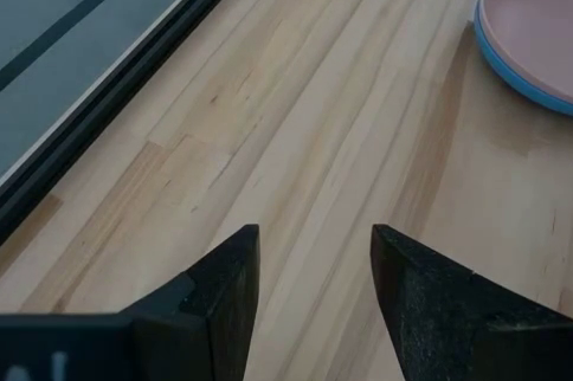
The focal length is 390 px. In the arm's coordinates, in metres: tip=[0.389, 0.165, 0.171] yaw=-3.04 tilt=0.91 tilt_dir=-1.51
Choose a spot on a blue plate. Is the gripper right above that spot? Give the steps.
Blue plate: pixel (521, 84)
Where the gripper would land: (289, 343)
Error right in the picture ≈ 0.207 m
Error up in the picture ≈ 0.213 m
Picture right, in the arm's axes = (cos(yaw), sin(yaw)) = (cos(-3.04), sin(-3.04)) = (-0.995, -0.101)
Picture up, in the arm's axes = (-sin(yaw), cos(yaw)) = (0.101, -0.995)
Move = error right * picture right + error up * picture up = 0.207 * (-0.995, -0.101) + 0.213 * (0.101, -0.995) = (-0.184, -0.233) m
Goal = tip + move = (0.389, 0.165) + (-0.184, -0.233) = (0.205, -0.068) m
Length of the move = sqrt((-0.184)^2 + (-0.233)^2) = 0.297 m
Lined up (within 0.02 m)? 0.297 >= 0.02, so no
